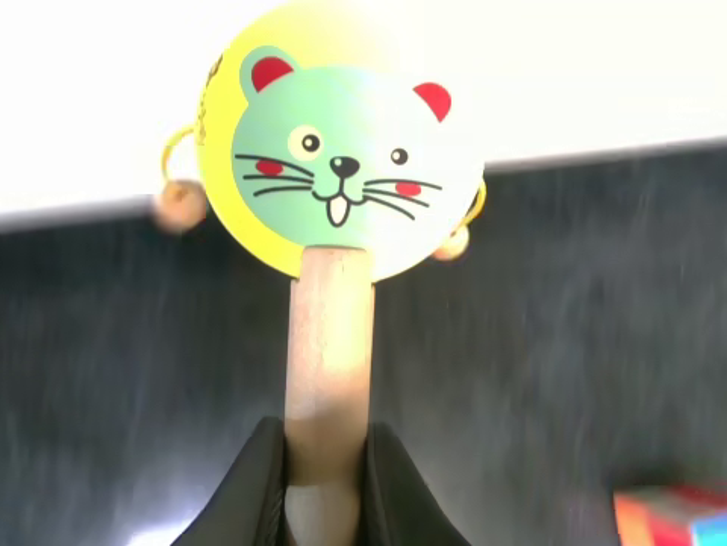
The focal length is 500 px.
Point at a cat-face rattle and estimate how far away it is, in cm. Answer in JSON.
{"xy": [338, 167], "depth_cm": 8.3}
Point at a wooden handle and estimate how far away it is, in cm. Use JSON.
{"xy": [332, 290], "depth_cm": 8.3}
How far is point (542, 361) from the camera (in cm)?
29.0
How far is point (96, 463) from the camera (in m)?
0.243
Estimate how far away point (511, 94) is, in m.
0.221
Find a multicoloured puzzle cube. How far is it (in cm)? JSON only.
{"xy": [668, 516], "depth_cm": 25.1}
